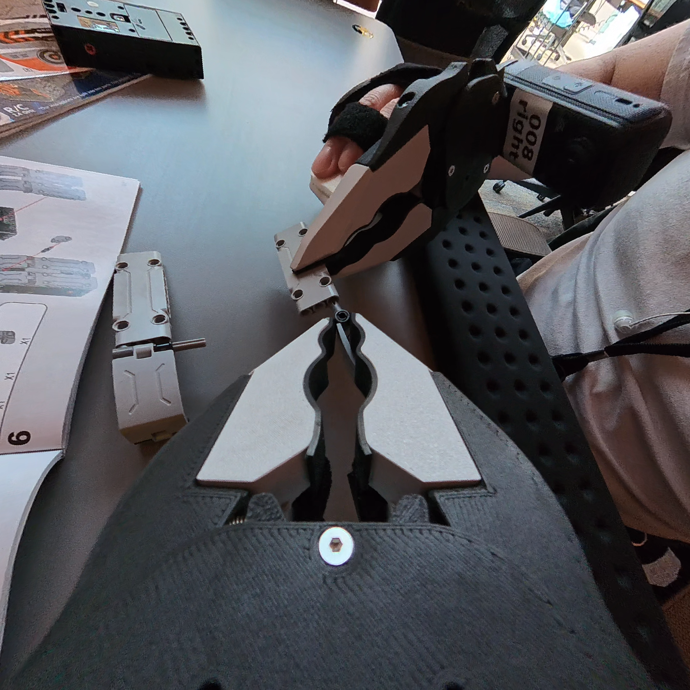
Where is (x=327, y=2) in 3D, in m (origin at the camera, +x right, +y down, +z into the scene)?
(-0.028, -0.565, 0.477)

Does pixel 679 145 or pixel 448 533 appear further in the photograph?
pixel 679 145

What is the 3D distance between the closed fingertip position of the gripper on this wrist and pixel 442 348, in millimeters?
95

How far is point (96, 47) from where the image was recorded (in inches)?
9.14

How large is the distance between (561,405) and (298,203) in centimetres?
25.7

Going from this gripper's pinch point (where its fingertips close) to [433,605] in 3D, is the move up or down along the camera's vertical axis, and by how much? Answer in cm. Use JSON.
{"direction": "down", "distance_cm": 5.3}

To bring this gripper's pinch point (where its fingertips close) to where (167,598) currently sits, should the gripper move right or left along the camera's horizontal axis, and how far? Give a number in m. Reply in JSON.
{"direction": "left", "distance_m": 0.027}

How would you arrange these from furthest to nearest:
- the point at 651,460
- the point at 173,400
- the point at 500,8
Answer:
the point at 500,8 > the point at 651,460 > the point at 173,400

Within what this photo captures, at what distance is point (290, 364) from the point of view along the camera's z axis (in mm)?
100

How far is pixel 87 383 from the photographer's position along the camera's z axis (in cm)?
14.5

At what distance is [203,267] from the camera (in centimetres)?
19.4

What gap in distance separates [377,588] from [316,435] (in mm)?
35

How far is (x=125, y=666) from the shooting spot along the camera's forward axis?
0.127ft

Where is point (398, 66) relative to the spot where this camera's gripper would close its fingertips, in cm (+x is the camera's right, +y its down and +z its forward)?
(3.2, -15.1, 2.0)

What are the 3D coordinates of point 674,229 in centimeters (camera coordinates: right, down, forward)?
(25.6, -9.0, 22.5)

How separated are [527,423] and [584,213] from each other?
1989mm

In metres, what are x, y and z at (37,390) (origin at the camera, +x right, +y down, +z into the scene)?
(-0.138, 0.021, 0.130)

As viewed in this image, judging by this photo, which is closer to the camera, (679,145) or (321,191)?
(321,191)

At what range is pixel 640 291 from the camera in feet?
0.774

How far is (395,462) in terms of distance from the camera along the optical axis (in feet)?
0.222

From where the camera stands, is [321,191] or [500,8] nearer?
[321,191]

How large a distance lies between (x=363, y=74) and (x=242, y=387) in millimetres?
495

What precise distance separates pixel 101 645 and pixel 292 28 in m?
0.590

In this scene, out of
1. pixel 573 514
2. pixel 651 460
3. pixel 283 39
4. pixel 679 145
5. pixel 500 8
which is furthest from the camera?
pixel 500 8

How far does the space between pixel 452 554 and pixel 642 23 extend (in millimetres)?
2230

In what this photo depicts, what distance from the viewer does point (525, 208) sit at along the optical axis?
1.875m

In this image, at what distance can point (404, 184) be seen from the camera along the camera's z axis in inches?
6.43
